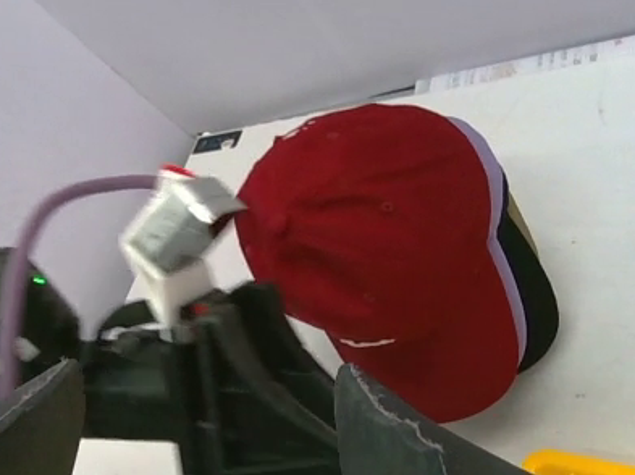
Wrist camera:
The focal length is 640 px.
(1) From the camera's point of view, which way should the gripper move to get away from the red hat at [388, 241], right or left?
Solution: left
(2) If the black brim at [538, 306] were exchanged with the red hat at [388, 241], would the black brim at [538, 306] have to travel leftward in the camera's view?
Solution: yes
